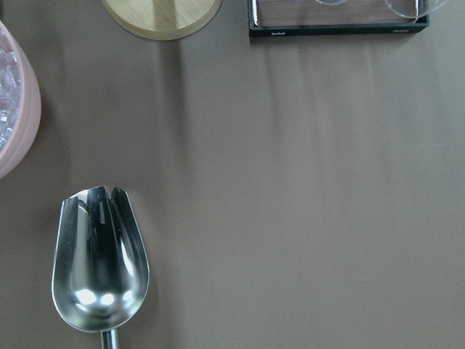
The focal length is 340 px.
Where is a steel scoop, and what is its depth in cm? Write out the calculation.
Position in the image: (100, 265)
Edges: (95, 331), (109, 189)
Apparent span = √((109 - 95)² + (331 - 189)²) = 143 px
Actual span ≈ 14.3 cm
Distance from the camera = focal length × actual span / apparent span = 340 × 14.3 / 143 = 34.0 cm
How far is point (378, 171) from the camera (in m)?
0.396
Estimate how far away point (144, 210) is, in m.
0.381
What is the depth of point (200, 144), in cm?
38.8
